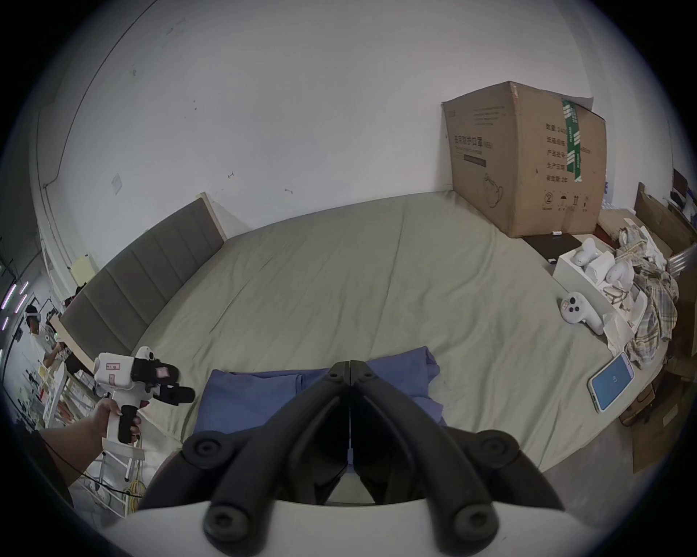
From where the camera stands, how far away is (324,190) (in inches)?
43.05

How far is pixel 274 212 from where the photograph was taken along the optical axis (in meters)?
1.191

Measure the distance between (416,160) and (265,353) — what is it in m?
1.104

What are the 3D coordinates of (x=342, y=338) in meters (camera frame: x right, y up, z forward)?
(-0.011, -0.118, 0.401)

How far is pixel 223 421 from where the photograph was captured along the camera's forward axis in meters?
0.286

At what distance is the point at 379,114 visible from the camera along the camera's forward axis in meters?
0.811

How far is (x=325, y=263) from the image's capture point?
646 millimetres

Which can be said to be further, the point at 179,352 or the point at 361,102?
the point at 361,102

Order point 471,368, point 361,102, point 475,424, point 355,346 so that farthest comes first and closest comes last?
point 361,102 → point 355,346 → point 471,368 → point 475,424

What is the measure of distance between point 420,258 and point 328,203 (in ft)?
2.531

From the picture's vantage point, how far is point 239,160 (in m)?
0.982

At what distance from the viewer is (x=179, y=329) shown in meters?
0.564

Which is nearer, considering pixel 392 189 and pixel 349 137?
pixel 349 137

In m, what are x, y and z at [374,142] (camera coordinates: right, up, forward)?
(0.132, 0.706, 0.912)

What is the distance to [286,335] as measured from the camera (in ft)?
1.449

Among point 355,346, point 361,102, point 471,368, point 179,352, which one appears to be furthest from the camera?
point 361,102

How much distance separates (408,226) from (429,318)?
1.439ft

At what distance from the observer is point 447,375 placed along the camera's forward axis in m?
0.288

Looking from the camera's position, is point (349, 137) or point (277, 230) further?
point (277, 230)

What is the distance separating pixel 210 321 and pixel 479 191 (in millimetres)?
1110

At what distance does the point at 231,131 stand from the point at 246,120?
0.382ft

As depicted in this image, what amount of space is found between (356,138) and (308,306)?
2.954ft

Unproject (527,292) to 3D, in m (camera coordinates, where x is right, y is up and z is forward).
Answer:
(0.413, -0.031, 0.357)
